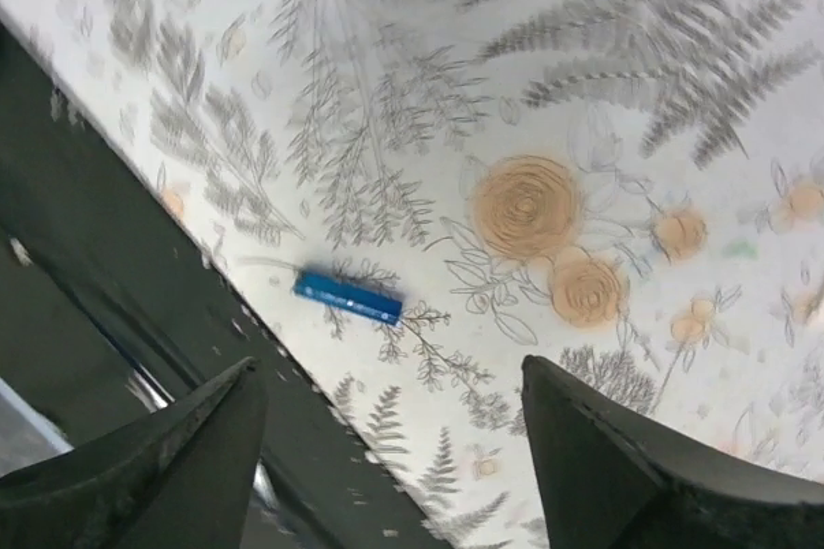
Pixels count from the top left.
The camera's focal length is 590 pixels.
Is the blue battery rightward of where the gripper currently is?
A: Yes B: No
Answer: B
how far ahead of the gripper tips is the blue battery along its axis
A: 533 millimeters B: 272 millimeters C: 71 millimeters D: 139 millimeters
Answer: C
